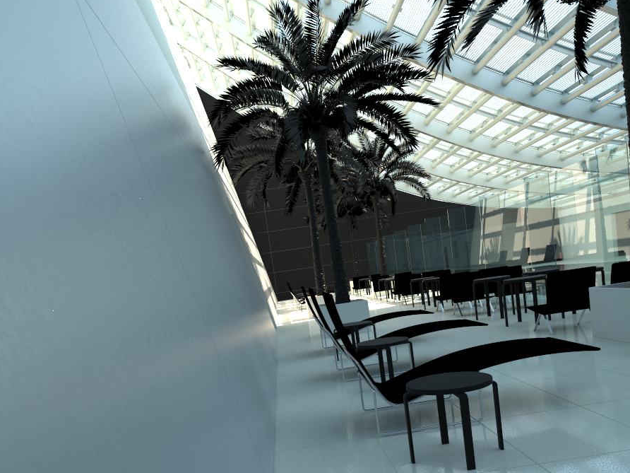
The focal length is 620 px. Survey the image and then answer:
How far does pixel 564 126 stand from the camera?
855 inches

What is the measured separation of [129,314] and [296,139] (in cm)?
997

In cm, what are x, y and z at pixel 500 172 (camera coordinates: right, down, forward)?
(871, -289, 3015)

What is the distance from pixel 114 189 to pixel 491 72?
18731 millimetres

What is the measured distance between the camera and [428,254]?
23.5 meters

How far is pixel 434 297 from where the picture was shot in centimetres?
1531

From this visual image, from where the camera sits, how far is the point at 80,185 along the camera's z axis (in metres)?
2.13

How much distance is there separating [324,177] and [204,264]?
28.0ft

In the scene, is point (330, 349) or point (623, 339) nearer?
point (623, 339)

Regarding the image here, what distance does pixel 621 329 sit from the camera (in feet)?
24.1

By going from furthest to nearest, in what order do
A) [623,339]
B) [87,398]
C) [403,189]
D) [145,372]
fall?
[403,189]
[623,339]
[145,372]
[87,398]

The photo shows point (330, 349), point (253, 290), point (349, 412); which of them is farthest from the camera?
point (253, 290)

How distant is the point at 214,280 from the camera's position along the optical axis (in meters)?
5.23

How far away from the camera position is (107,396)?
1.50m

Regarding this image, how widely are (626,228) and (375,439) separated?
731 cm

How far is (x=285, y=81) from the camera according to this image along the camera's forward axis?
1342cm

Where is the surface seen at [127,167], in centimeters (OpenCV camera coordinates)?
(-95, -34, 322)

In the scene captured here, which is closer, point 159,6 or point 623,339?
point 623,339

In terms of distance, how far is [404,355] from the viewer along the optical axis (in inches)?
338

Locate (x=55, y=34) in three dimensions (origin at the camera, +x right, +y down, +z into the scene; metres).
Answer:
(-1.09, -0.83, 2.79)

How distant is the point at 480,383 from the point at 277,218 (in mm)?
34420

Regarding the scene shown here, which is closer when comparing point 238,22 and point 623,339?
point 623,339

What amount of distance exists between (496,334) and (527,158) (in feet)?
58.9
